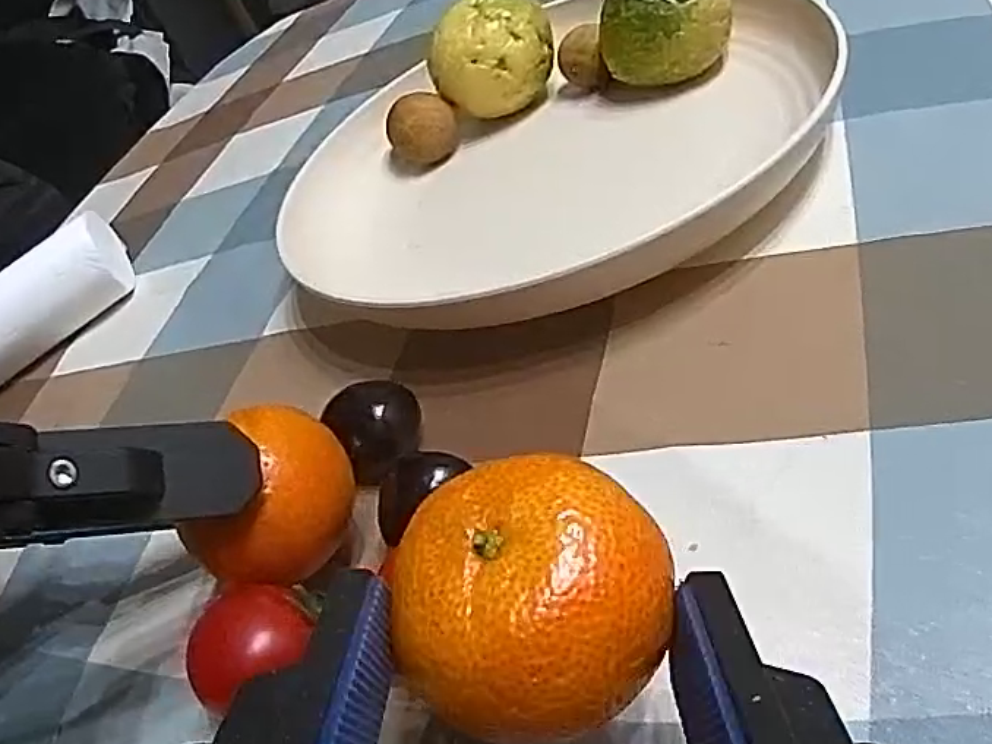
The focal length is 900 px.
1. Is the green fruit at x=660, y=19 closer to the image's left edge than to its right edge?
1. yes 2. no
2.
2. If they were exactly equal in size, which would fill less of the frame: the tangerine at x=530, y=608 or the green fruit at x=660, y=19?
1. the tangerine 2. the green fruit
2.
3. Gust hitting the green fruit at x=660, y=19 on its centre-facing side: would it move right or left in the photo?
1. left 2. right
2.
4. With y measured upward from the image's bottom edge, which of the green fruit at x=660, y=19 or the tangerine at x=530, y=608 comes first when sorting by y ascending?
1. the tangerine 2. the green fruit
1.
